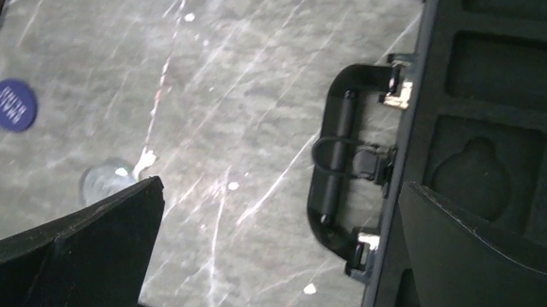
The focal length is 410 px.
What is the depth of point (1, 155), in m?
0.38
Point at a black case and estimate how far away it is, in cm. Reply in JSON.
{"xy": [522, 137], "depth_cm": 25.6}
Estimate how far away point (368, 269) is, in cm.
27.8
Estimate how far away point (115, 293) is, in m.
0.11
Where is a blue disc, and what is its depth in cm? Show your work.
Position in the image: (13, 104)
Edges: (13, 79), (13, 131)
Size in the image = 131 - 79 = 52 px
Actual size ≈ 4.7 cm
Depth = focal length * actual size / size in the image = 410 * 4.7 / 52 = 37.1 cm
